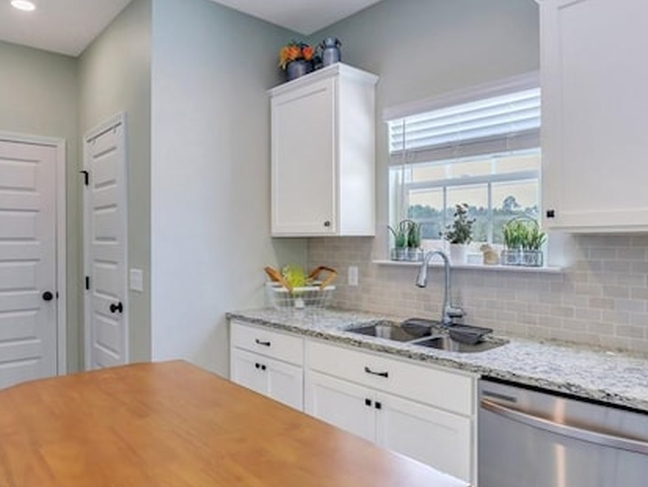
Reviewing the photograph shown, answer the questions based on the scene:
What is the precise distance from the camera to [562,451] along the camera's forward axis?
1.59 metres

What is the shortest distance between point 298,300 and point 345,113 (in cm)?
122

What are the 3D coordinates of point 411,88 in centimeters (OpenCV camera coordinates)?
(50, -89, 282)

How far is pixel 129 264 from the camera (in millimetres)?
2947

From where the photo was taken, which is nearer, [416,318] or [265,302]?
[416,318]

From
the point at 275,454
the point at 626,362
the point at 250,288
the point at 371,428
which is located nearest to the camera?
the point at 275,454

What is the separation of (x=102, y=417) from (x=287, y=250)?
2.26 meters

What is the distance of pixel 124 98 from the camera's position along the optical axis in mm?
3050

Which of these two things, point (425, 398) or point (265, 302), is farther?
point (265, 302)

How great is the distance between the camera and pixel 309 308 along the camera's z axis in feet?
10.5

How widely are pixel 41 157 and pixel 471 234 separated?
10.6ft

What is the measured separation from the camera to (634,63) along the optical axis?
1772mm

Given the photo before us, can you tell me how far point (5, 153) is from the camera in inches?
139

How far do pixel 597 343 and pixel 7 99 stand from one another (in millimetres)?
4083

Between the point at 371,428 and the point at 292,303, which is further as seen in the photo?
the point at 292,303

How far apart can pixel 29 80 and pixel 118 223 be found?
5.13ft

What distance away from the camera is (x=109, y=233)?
128 inches

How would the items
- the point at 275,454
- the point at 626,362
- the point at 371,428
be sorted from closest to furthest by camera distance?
the point at 275,454 → the point at 626,362 → the point at 371,428

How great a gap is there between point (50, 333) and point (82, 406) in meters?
2.85

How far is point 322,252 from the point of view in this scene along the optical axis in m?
3.40

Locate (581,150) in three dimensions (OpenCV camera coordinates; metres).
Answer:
(0.97, -0.35, 1.90)

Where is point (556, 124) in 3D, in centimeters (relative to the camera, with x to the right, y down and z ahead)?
(91, -47, 197)

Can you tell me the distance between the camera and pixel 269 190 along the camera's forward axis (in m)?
3.32
